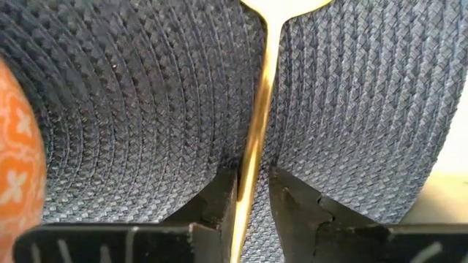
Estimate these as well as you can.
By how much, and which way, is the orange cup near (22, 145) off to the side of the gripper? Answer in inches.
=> Left by 2.5 in.
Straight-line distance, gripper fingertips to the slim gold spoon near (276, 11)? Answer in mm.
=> 67 mm.
